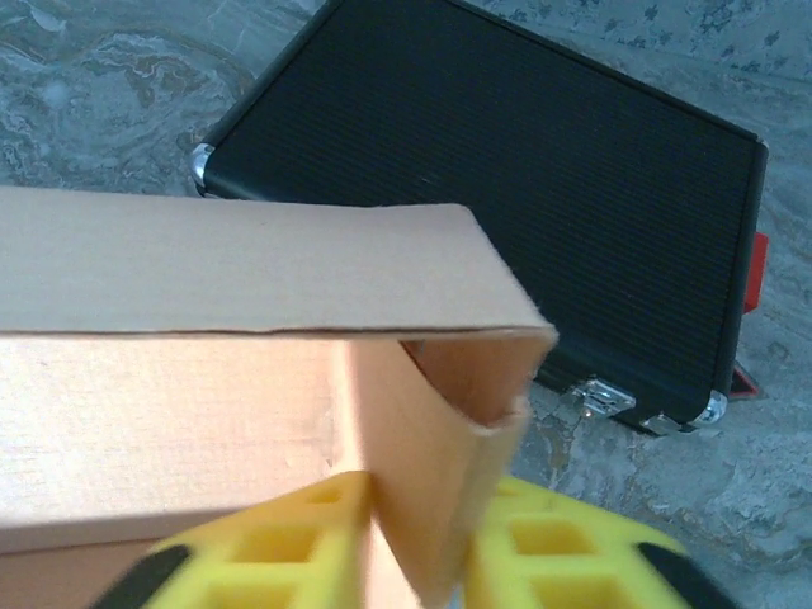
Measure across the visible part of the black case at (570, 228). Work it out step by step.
Physical span: about 28.8 cm
Edge pixels: (257, 85), (742, 307)
Apparent span = sqrt((742 - 257)^2 + (307 - 85)^2) = 533 px
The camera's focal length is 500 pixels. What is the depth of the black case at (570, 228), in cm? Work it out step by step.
Distance from the camera = focal length * physical span / apparent span = 500 * 28.8 / 533 = 27.0 cm
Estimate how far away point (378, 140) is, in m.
0.269
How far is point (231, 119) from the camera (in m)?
0.260
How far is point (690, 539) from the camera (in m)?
0.271
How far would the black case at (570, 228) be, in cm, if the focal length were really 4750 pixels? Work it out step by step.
Distance from the camera = focal length * physical span / apparent span = 4750 * 28.8 / 533 = 256.7 cm
